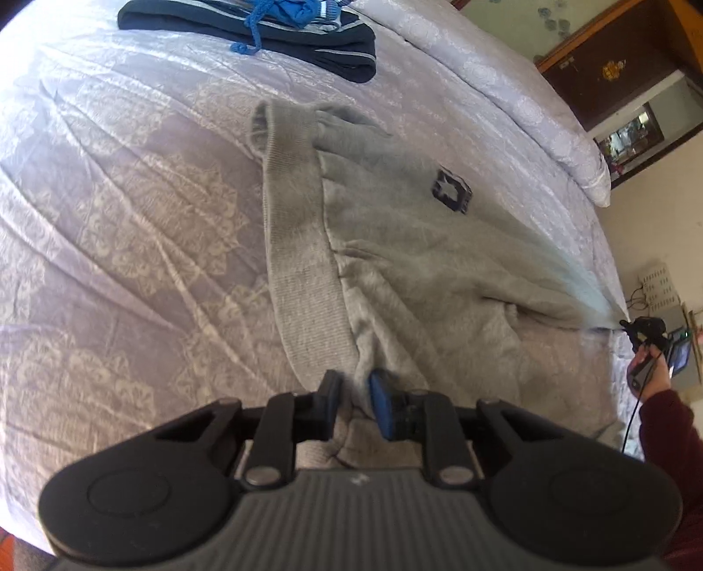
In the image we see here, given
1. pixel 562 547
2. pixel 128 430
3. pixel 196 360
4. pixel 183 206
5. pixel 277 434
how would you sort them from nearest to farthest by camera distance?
1. pixel 562 547
2. pixel 277 434
3. pixel 128 430
4. pixel 196 360
5. pixel 183 206

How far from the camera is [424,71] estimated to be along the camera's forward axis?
524 mm

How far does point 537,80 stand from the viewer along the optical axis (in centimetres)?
92.7

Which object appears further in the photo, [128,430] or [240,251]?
[240,251]

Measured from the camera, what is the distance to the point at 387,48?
1.568 feet

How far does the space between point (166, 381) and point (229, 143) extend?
0.564 ft

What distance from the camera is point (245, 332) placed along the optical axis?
16.5 centimetres

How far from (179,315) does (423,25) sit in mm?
799

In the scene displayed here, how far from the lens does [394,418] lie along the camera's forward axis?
3.82 inches

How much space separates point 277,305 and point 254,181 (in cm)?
9.9

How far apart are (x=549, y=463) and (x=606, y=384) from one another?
0.590 m

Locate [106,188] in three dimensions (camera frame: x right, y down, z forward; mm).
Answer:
(-152, -69, 144)

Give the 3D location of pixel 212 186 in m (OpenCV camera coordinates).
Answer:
(-0.095, -0.076, 0.188)

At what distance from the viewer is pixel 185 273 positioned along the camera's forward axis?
0.520 feet

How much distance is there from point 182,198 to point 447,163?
1.067ft

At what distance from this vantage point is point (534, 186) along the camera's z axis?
1.928ft

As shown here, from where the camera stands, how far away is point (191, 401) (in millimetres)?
136

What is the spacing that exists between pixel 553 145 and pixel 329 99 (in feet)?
2.734

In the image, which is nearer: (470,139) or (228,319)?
(228,319)

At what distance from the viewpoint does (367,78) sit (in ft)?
1.139

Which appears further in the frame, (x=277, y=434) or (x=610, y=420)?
(x=610, y=420)

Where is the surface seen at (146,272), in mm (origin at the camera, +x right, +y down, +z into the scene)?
(-112, -16, 145)

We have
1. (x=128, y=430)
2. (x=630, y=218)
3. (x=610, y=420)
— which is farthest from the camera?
(x=630, y=218)
